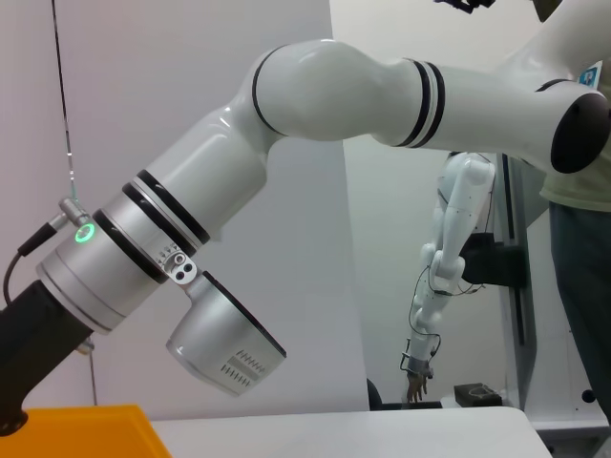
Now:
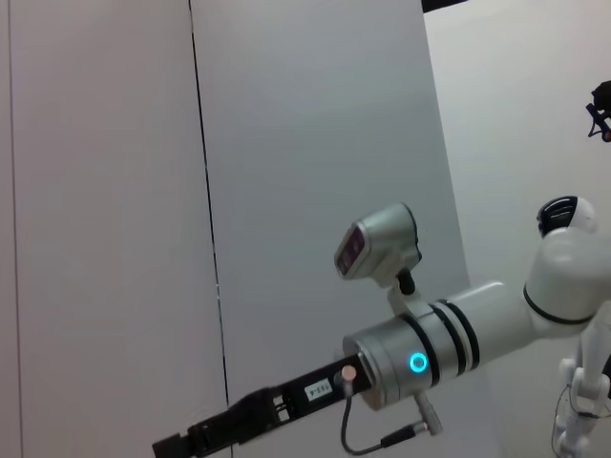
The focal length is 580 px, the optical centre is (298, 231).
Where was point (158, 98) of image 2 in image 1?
out of view
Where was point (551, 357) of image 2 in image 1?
[415, 242]
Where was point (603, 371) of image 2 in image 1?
[460, 253]
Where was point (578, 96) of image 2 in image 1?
out of view
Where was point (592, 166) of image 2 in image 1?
[469, 59]
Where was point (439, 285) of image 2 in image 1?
[315, 157]
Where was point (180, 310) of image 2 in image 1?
[21, 173]
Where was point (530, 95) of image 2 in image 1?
out of view
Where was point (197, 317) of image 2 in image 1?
[43, 182]
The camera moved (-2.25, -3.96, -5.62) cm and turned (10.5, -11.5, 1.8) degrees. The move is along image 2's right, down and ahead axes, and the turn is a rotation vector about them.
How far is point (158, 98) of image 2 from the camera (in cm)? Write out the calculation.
In image 1: out of view, so can't triangulate
Depth ≈ 90.1 cm
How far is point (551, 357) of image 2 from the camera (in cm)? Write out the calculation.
In image 1: (415, 242)
Lens distortion: small
With the camera's turn undone = (415, 242) rotated by (-10.5, 11.5, -1.8) degrees = (549, 349)
Shift in y = 349 - 357 = -8 px, too small to triangulate
Depth ≈ 239.7 cm
